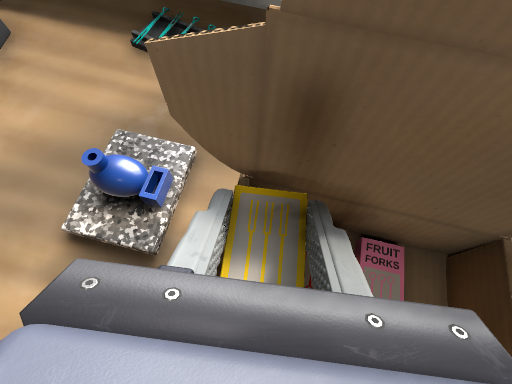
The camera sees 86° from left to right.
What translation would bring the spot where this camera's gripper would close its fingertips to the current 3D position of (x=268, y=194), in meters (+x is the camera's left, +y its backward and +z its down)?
(0.000, 0.002, -0.009)

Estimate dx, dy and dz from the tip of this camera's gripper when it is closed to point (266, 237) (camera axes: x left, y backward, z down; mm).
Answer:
(2, 13, 14)

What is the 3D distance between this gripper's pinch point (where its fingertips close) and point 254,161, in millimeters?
66

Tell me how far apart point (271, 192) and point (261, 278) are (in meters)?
0.049

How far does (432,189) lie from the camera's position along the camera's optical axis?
0.195 metres

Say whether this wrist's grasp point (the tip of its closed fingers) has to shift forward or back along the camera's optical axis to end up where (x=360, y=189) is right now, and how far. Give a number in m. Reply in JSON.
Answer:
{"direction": "forward", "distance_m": 0.055}

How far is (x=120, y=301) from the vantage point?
0.065 metres

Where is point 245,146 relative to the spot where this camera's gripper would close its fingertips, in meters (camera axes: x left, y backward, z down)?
(0.015, -0.039, -0.044)

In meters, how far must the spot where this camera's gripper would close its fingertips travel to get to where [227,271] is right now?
0.044

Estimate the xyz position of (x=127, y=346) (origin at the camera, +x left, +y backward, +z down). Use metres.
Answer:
(0.025, -0.054, 0.031)

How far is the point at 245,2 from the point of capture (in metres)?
0.472

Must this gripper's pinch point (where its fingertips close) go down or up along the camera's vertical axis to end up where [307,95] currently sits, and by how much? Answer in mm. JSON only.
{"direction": "up", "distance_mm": 61}

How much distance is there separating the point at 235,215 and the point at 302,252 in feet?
0.137

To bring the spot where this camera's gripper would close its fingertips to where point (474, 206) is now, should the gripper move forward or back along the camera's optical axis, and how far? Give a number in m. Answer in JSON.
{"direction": "forward", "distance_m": 0.038}

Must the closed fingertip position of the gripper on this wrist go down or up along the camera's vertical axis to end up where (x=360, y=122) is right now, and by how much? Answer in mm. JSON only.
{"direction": "up", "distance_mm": 49}

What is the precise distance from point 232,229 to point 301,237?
3.8 centimetres

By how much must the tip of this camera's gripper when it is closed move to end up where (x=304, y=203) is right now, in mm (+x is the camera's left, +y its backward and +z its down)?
(-20, 4, -4)

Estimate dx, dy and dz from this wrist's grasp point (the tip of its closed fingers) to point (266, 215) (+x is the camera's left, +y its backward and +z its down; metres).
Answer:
(0.002, 0.008, 0.003)

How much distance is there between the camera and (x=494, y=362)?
6.1 centimetres

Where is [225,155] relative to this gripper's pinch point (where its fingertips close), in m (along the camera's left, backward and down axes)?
(0.032, -0.057, -0.040)
